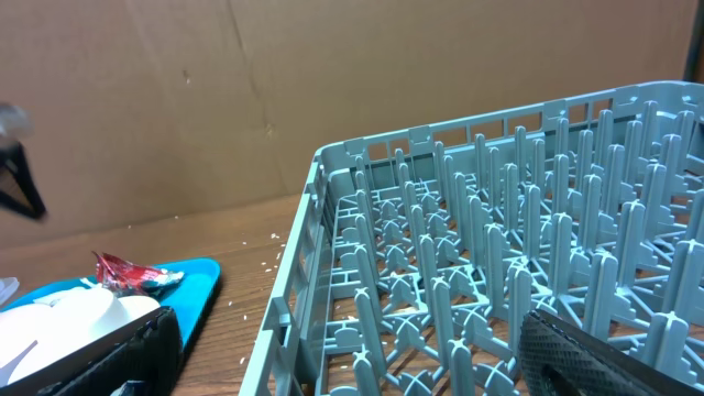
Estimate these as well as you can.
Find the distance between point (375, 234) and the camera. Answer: 0.457 m
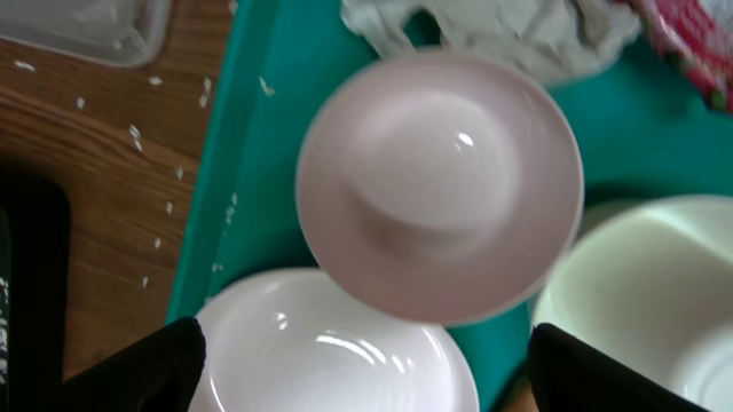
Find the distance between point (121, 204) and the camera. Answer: 0.232 m
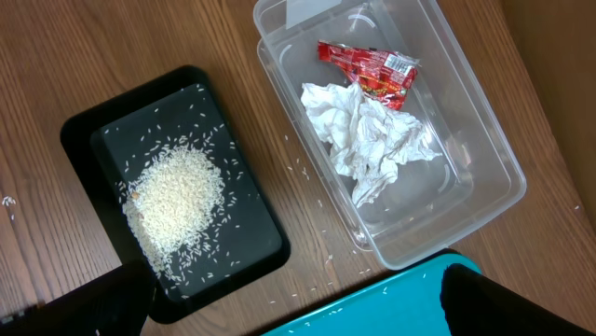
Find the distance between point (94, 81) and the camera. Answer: 0.389 m
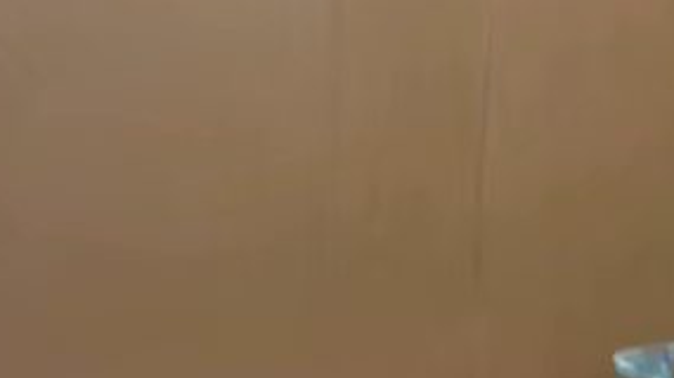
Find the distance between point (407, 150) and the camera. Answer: 0.655 m
